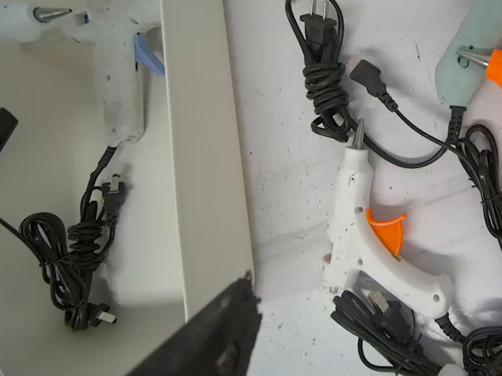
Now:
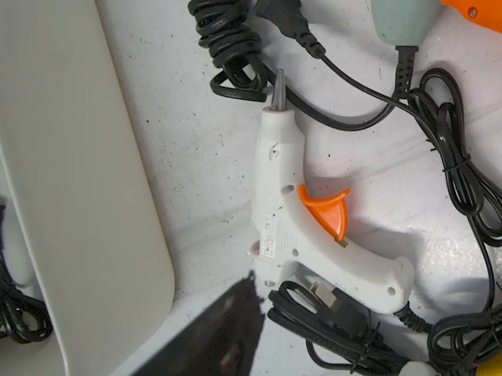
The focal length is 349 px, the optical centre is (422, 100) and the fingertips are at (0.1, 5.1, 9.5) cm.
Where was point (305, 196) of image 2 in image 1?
[370, 217]
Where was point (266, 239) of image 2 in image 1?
[337, 250]
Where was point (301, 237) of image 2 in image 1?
[366, 249]
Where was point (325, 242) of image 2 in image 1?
[384, 255]
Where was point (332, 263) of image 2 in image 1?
[390, 272]
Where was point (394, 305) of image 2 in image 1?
[437, 311]
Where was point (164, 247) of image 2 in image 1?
[251, 257]
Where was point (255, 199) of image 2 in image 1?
[333, 216]
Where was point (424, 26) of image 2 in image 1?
[472, 93]
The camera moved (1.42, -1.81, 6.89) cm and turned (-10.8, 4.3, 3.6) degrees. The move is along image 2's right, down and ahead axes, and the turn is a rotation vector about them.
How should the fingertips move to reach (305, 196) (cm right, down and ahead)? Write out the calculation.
Match in image 1: (370, 217)
Lens distortion: small
Without the rotation = (370, 217) rotated by (10.8, -4.3, -3.6) degrees = (351, 152)
Disparity in x = 351 - 305 = 46 px
Pixels from centre = 351 - 422 = -71 px
Depth = (focal length × move right - pixels from centre × move ahead) / disparity = (349 × 1.42 - (-71) × 6.89) / 46 = (495.58 - (-489.19)) / 46 = 984.77 / 46 = 21.4 cm
Right of the camera ≈ -7.1 cm
Down from the camera ≈ 5.5 cm
Offset = (right, down, depth) - fingertips = (-7.1, 5.5, 21.4) - (0.1, 5.1, 9.5) = (-7.2, 0.4, 11.9) cm
Between the fingers? no
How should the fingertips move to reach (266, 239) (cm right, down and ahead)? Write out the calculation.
Match in image 1: (337, 250)
Lens distortion: small
Without the rotation = (337, 250) rotated by (10.8, -4.3, -3.6) degrees = (322, 185)
Disparity in x = 322 - 266 = 56 px
Pixels from centre = 322 - 422 = -100 px
Depth = (focal length × move right - pixels from centre × move ahead) / disparity = (349 × 1.42 - (-100) × 6.89) / 56 = (495.58 - (-689)) / 56 = 1184.58 / 56 = 21.2 cm
Right of the camera ≈ -9.4 cm
Down from the camera ≈ 7.9 cm
Offset = (right, down, depth) - fingertips = (-9.4, 7.9, 21.2) - (0.1, 5.1, 9.5) = (-9.5, 2.8, 11.7) cm
Between the fingers? no
